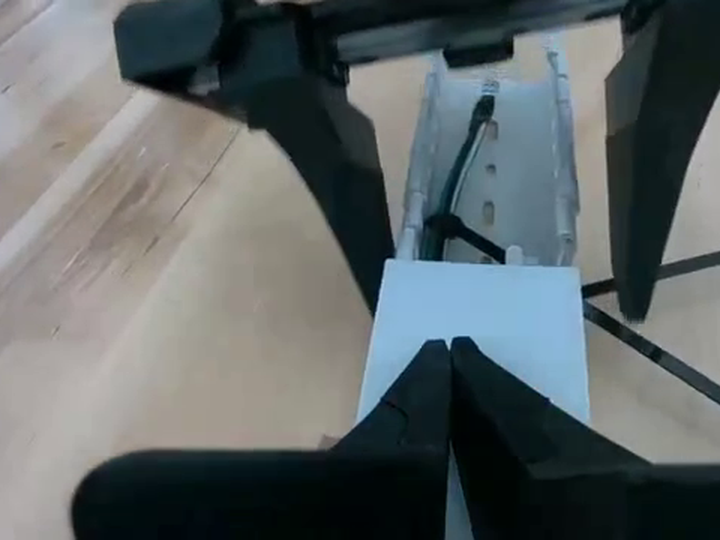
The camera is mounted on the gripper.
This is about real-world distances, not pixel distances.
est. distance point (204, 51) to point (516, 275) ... 8.7 centimetres
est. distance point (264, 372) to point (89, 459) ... 5.6 centimetres
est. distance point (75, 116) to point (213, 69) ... 15.9 centimetres
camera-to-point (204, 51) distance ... 11.2 centimetres
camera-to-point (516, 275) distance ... 11.0 centimetres
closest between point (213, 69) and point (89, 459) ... point (213, 69)
